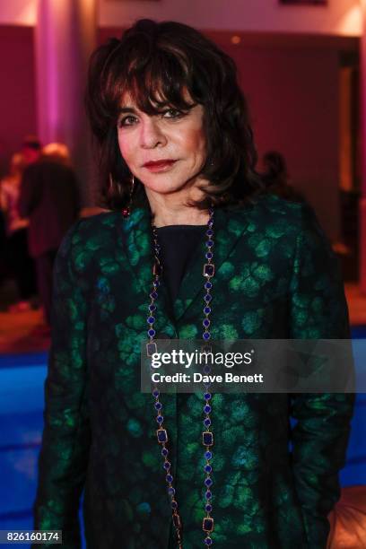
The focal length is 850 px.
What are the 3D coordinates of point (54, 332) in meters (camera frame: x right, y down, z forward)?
(-0.20, 0.09, 1.32)

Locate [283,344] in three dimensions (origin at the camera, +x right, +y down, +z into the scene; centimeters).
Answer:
(14, 10, 122)

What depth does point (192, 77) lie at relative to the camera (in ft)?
4.00

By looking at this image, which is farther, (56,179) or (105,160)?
(56,179)

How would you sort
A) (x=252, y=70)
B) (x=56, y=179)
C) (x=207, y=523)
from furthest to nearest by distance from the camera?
(x=252, y=70) > (x=56, y=179) > (x=207, y=523)

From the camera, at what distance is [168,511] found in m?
1.18

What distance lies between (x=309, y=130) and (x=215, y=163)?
10481mm

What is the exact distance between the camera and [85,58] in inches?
238

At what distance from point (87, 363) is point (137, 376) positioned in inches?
4.2

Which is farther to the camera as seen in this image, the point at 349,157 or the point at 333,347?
the point at 349,157

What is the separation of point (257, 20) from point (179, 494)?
7.50 m

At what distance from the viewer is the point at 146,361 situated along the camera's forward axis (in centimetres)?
121

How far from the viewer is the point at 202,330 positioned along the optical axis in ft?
3.89

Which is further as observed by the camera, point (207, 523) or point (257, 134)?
point (257, 134)

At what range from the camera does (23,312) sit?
6871 millimetres

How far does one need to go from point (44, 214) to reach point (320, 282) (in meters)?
4.48

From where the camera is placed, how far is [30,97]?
11.0 metres

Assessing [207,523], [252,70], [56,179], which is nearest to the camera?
[207,523]

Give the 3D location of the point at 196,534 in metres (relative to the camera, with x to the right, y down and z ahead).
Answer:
(0.02, 0.36, 1.18)

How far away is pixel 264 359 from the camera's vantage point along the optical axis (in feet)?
3.98

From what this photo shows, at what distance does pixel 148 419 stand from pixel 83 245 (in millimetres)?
280

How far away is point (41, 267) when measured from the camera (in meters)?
5.70

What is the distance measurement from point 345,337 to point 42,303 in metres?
4.70
